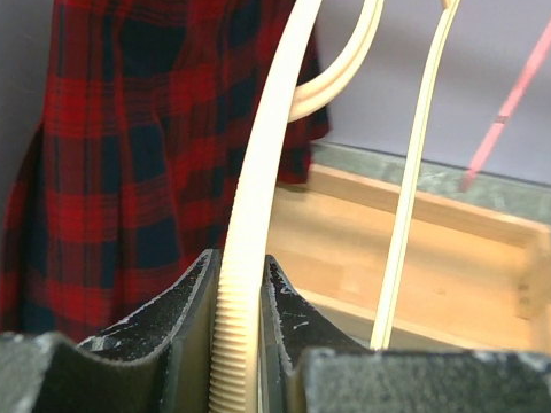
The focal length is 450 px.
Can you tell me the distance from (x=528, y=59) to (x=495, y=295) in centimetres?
34.1

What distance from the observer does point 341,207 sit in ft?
2.359

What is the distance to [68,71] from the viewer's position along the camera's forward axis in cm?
27.3

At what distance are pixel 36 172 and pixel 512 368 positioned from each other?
0.335 metres

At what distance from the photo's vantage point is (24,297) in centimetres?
36.3

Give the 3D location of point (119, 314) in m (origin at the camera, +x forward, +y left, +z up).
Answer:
(0.387, 0.136, -0.095)

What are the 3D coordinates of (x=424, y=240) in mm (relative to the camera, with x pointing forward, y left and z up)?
(692, -226, -52)

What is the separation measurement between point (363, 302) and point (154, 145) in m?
0.381

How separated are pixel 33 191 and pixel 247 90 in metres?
0.267

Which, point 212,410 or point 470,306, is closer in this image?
point 212,410

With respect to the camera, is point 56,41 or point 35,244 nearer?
point 56,41

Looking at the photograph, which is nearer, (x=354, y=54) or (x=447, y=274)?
(x=354, y=54)

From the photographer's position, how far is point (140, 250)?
0.373 metres

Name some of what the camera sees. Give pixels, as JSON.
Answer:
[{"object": "cream hanger", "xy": [272, 161]}]

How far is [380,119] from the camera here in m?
0.777

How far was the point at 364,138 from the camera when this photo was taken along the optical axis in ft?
2.668

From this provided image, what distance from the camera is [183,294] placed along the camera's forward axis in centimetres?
10.3

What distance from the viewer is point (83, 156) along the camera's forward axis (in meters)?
0.300
